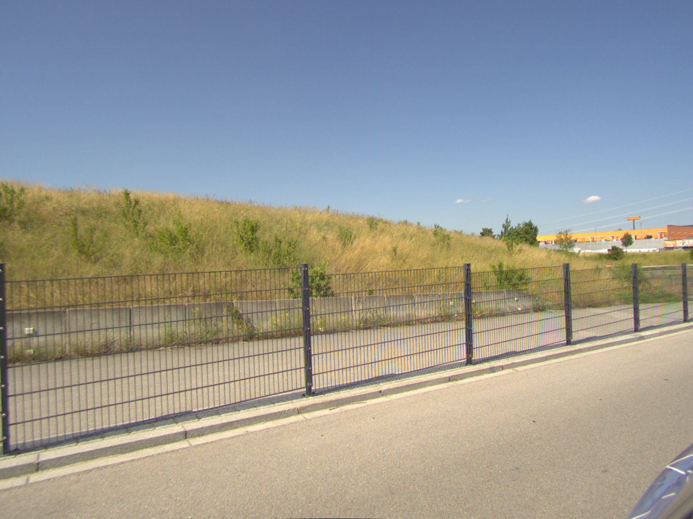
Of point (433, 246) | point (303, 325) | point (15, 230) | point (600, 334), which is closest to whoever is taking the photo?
point (600, 334)

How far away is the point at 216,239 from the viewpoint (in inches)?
656

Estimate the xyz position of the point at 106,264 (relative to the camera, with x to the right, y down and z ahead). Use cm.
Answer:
(-711, 16, 1254)

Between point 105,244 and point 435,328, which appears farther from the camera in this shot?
point 105,244

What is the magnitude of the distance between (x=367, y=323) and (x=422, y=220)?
80.6ft

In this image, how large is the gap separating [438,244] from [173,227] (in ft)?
51.6

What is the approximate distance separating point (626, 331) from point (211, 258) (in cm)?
1189

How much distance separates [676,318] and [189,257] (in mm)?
14012

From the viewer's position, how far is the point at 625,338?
7.92 m

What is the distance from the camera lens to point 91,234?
1275 centimetres

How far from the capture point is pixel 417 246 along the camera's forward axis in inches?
811

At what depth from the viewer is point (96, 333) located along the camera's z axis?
7.47 meters

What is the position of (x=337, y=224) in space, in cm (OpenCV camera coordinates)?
(-53, -197, 2486)

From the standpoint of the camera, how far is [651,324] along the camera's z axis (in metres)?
10.3

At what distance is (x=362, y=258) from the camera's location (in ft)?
61.0

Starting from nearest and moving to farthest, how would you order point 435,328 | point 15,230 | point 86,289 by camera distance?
point 435,328, point 86,289, point 15,230

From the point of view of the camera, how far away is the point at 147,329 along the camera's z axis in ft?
26.2

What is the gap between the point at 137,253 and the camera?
1355 cm

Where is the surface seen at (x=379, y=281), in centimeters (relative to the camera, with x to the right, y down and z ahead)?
(126, 82, 1654)

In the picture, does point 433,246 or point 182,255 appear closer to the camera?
point 182,255

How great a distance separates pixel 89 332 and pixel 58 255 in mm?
6676

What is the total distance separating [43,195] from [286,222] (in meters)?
10.0

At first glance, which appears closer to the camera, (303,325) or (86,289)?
(303,325)
